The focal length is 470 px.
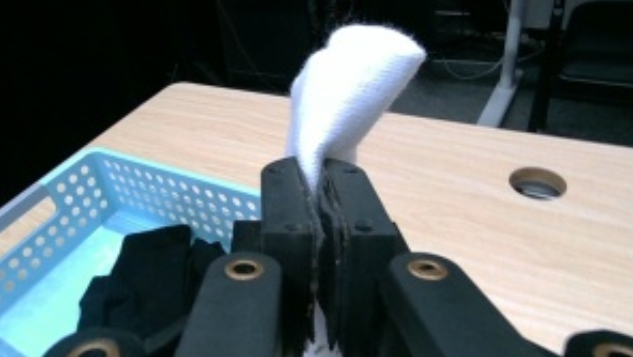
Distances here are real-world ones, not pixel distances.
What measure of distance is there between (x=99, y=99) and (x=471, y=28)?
1.566 meters

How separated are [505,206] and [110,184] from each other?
393 mm

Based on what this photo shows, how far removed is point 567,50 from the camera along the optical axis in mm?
1083

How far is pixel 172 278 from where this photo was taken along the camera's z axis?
0.389 meters

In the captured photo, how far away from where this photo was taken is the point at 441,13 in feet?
6.869

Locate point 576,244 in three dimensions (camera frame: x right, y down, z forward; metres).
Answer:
(0.215, 0.055, 0.412)

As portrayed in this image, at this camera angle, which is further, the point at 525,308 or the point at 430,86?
the point at 430,86

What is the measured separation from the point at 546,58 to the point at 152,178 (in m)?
1.002

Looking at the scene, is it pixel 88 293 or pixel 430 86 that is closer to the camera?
pixel 88 293

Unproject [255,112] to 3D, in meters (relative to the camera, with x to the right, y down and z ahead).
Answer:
(-0.086, -0.092, 0.641)

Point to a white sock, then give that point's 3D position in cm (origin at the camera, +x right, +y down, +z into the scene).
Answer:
[351,80], at (0.8, -2.3, 11.2)

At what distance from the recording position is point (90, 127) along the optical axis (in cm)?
148.1

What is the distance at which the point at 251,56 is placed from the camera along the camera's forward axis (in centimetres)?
167.1

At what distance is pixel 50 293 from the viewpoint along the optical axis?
0.415m

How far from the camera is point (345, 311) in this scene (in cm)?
8.0

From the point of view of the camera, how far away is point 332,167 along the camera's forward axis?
0.110 metres

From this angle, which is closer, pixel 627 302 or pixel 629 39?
pixel 627 302

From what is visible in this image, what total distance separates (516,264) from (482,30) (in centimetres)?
188.6
